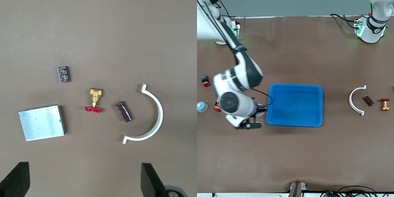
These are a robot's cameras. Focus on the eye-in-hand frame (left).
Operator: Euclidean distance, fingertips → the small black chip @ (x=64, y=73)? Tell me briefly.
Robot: Straight-line range from the fingertips to the small black chip @ (x=64, y=73): 0.448 m.
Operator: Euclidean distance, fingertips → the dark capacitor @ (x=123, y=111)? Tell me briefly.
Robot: Straight-line range from the fingertips to the dark capacitor @ (x=123, y=111): 0.431 m.
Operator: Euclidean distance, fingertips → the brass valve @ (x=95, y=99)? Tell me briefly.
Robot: Straight-line range from the fingertips to the brass valve @ (x=95, y=99): 0.422 m.
